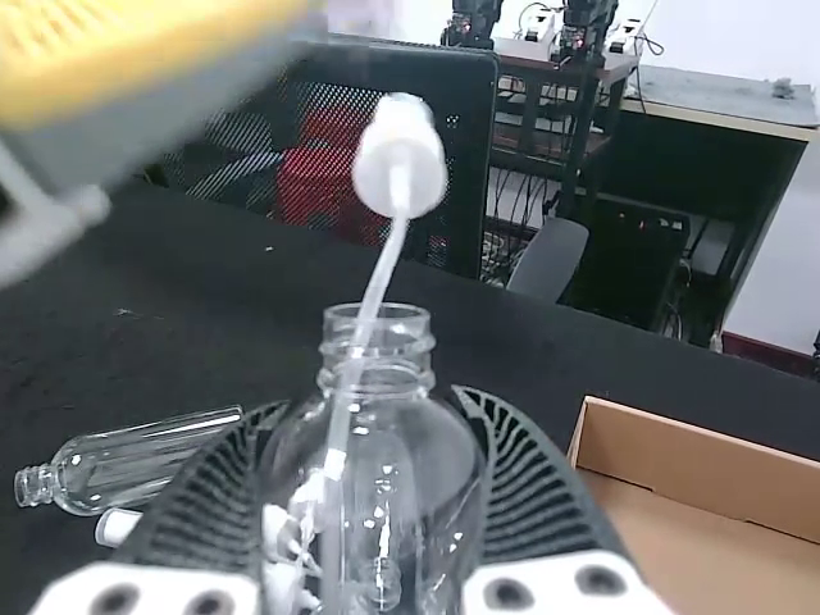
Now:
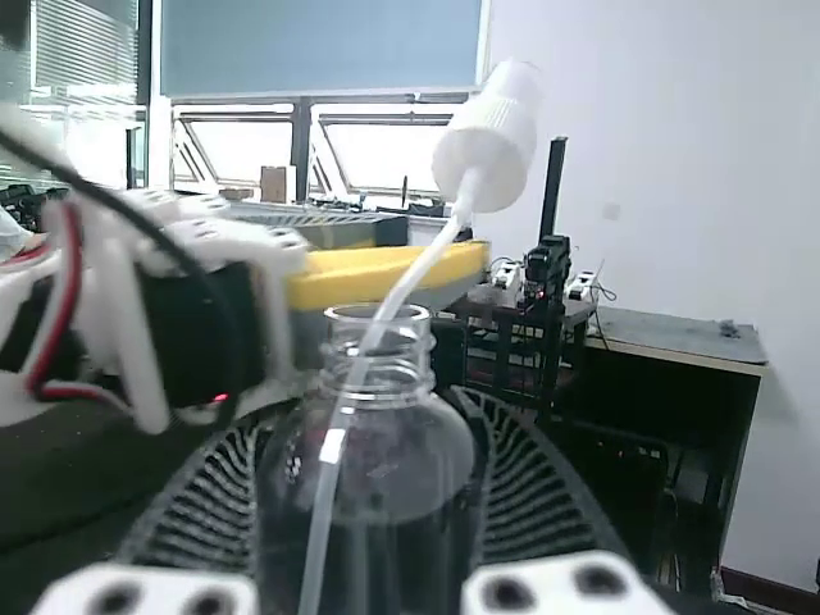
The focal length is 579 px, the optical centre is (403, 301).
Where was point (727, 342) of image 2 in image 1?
[778, 104]
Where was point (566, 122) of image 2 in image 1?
out of view
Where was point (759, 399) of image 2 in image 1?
[800, 166]
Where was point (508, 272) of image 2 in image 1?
[541, 21]
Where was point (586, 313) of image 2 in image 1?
[627, 68]
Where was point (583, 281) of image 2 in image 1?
[628, 30]
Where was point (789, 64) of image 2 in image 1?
out of view
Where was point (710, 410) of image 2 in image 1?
[744, 180]
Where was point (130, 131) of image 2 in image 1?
out of view
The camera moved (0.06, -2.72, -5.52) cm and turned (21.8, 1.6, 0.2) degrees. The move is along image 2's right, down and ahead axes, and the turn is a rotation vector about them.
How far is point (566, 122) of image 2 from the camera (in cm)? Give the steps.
Same point in image 1: out of view, so can't triangulate
Depth by eye ≈ 205.3 cm
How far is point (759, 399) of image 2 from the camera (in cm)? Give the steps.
Same point in image 1: (800, 166)
Lens distortion: small
Without the rotation = (800, 166) rotated by (-21.8, -1.6, -0.2) degrees = (771, 388)
Parallax in x = 771 − 759 = 12 px
Pixels from centre = 771 − 403 = 368 px
Depth = (focal length × move right − pixels from centre × move ahead) / parallax = (579 × 0.06 − 368 × (-5.52)) / 12 = (34.74 − (-2031.36)) / 12 = 2066.1 / 12 = 172.2 cm
